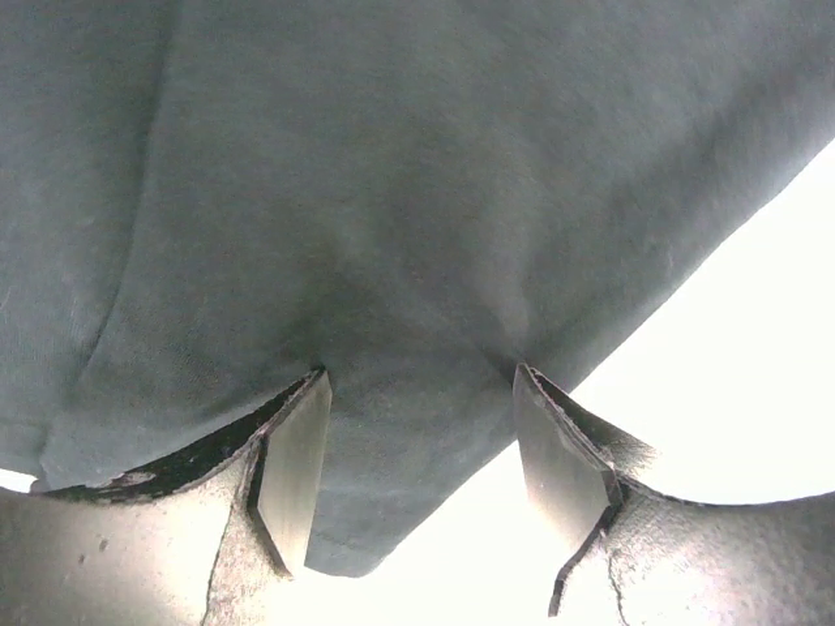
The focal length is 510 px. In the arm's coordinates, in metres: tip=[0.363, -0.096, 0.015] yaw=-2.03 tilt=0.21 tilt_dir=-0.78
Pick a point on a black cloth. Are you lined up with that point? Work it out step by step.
Black cloth: at (412, 198)
Spot straight below the gripper: (419, 377)
Error right in the image ~ -0.001 m
Error up in the image ~ 0.053 m
Image right, in the arm's axes = (cos(yaw), sin(yaw)) = (cos(-2.03), sin(-2.03)) = (-0.443, -0.896)
Image up, in the arm's axes = (-sin(yaw), cos(yaw)) = (0.896, -0.443)
Move = error right * image right + error up * image up = -0.001 * (-0.443, -0.896) + 0.053 * (0.896, -0.443) = (0.048, -0.023) m
New position = tip + move = (0.363, -0.096) + (0.048, -0.023) = (0.411, -0.119) m
Distance to move = sqrt(0.048**2 + (-0.023)**2) = 0.053 m
Lined up (within 0.02 m)? 0.053 >= 0.02, so no
